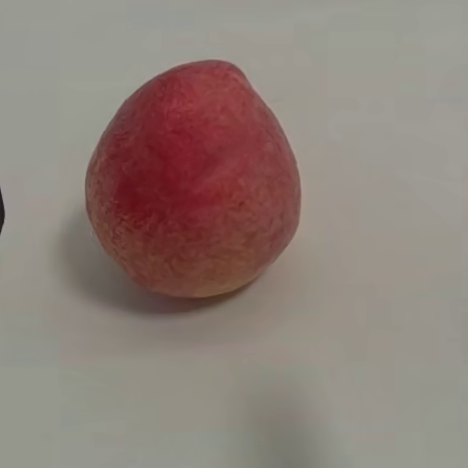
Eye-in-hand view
**Across, is the peach at 195,180 bigger than 20 cm?**
No

**How far back from the lens is the peach at 195,180, in cm? A rough figure will do.**
Around 20 cm

